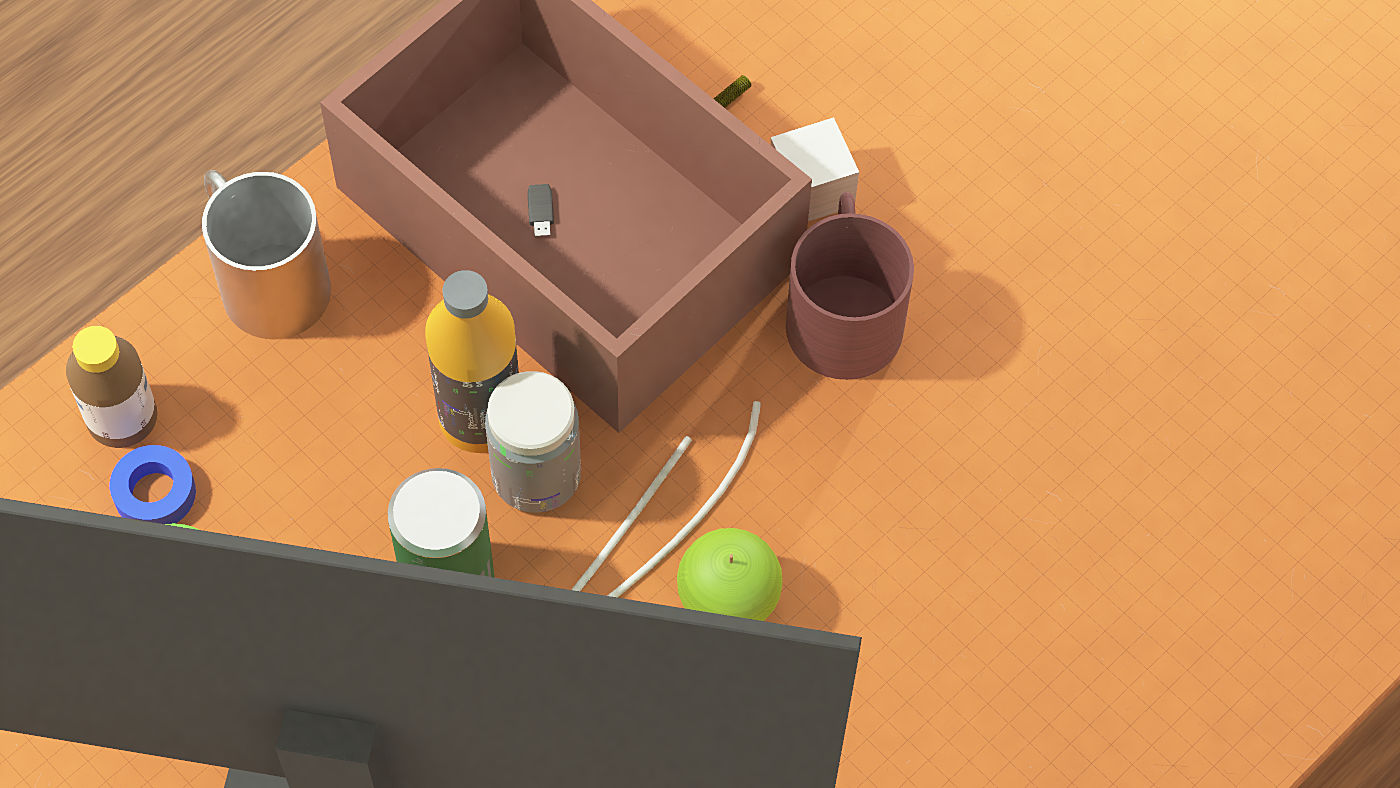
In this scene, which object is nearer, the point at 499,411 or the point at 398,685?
the point at 398,685

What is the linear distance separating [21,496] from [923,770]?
2.210 feet

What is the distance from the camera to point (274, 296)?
2.016 metres

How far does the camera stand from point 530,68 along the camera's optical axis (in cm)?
218.0

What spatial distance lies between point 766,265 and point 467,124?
276 millimetres

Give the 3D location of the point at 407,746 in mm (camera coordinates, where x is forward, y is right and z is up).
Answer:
(1676, -175, -211)

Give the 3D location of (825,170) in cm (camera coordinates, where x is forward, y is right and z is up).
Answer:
(208.6, 9.4, 16.7)

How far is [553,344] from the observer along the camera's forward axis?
201.4 centimetres

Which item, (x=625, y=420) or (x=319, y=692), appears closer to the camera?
(x=319, y=692)

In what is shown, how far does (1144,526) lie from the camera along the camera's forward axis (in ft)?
6.613

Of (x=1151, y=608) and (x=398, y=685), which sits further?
(x=1151, y=608)

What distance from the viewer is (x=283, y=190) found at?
6.655 ft

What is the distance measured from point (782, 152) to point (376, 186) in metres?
0.303

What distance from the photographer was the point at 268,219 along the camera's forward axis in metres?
2.070

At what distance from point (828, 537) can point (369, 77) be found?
1.547 feet

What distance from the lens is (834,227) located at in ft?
6.664

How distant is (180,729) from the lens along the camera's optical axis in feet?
5.641

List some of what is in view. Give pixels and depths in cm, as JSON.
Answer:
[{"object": "jar", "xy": [533, 442], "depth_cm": 191.8}, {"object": "cube", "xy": [821, 163], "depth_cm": 208.9}]
